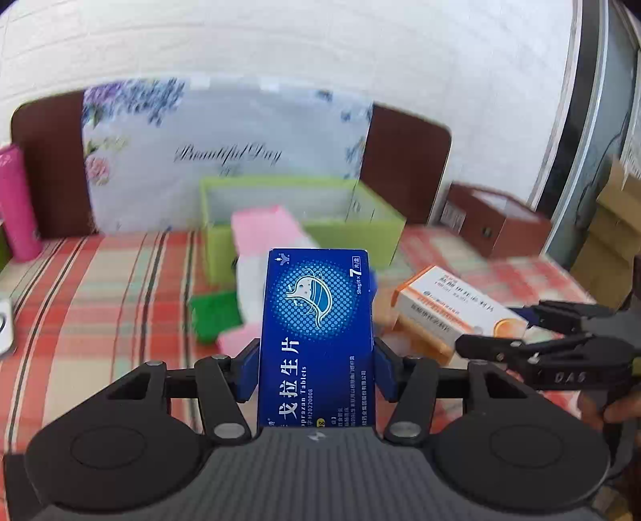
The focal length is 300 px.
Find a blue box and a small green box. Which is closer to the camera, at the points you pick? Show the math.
Blue box: pixel (317, 359), depth ≈ 12.3 cm
Small green box: pixel (341, 199), depth ≈ 53.7 cm
Compare the depths: 12.3 < 53.7
Answer: blue box
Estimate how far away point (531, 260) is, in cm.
63.3
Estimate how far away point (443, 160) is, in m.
0.58
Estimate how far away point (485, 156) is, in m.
0.64
